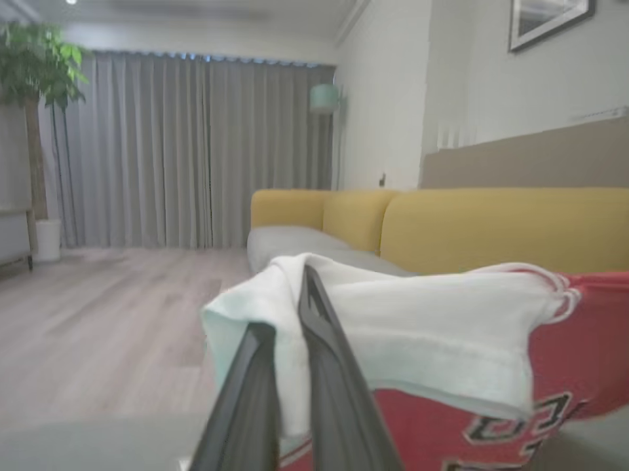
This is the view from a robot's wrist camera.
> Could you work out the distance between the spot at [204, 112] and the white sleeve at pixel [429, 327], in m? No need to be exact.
3.7m
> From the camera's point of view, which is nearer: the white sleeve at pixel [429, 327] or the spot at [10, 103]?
The white sleeve at pixel [429, 327]
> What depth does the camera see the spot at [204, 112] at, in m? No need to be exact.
3.4m
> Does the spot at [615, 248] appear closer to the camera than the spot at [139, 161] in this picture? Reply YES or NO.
YES
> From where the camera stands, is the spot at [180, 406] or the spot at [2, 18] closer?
The spot at [180, 406]
